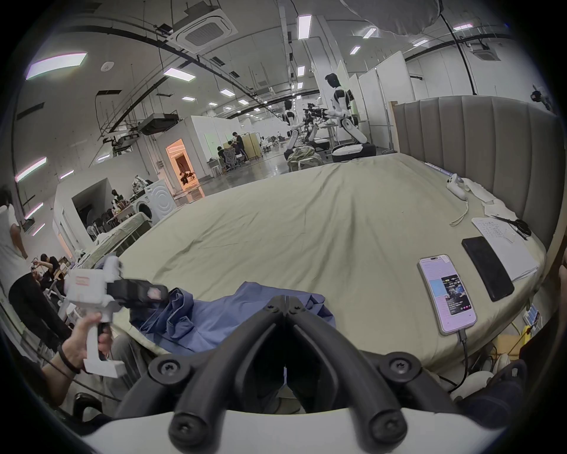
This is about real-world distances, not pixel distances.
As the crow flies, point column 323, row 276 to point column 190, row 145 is 820.9cm.
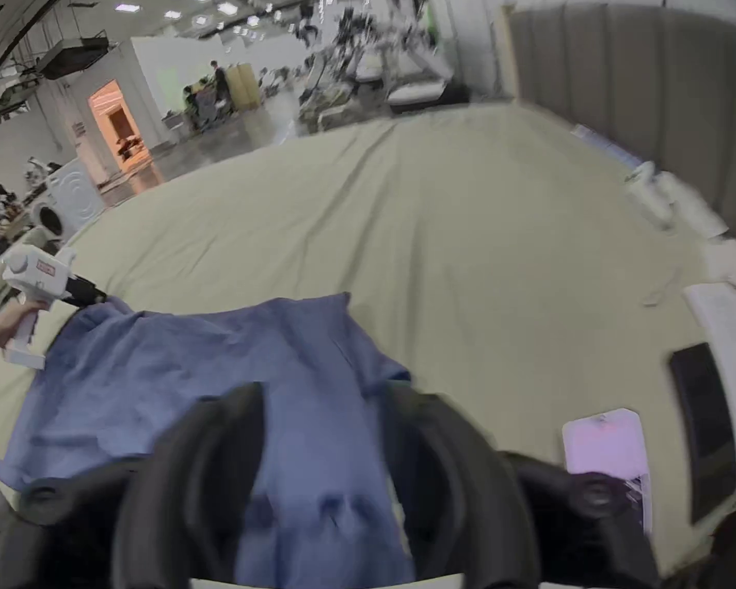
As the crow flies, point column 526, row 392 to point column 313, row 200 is 44.5cm.
